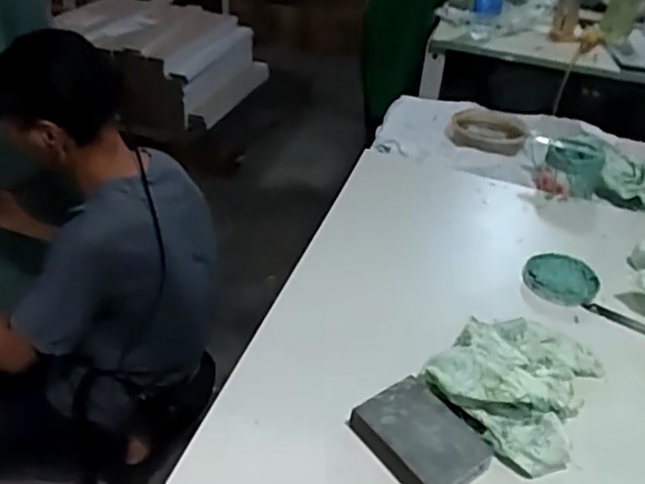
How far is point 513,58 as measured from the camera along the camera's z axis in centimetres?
160.0

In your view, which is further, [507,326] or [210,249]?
[210,249]

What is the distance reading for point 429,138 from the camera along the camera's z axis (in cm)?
113.5

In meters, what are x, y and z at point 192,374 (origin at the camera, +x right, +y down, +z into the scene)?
(-0.254, 0.261, 1.269)

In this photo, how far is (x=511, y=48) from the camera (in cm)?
167.8

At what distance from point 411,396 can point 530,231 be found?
1.241 ft

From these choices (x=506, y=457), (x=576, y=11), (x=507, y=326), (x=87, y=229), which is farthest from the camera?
(x=576, y=11)

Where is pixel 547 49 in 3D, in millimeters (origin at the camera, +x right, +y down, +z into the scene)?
(557, -476, 1548)

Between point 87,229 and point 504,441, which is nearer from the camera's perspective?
point 504,441

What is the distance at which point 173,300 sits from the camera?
124.4cm

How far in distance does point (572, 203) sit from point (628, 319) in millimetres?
252

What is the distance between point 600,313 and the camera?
0.689 m

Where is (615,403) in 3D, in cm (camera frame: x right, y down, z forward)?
(27.5, 15.1, 58.3)

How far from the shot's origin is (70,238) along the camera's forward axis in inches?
43.38

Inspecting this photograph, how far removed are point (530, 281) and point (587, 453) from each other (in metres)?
0.228

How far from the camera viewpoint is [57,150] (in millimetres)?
1099

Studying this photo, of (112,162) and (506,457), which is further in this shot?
(112,162)

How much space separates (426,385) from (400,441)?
0.076 meters

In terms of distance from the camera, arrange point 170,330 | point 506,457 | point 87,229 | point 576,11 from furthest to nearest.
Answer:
1. point 576,11
2. point 170,330
3. point 87,229
4. point 506,457

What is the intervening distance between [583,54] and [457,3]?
1.619ft

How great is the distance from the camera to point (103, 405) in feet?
4.285

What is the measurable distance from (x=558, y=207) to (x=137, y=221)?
2.280ft

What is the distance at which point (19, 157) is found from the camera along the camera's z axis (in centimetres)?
130.7
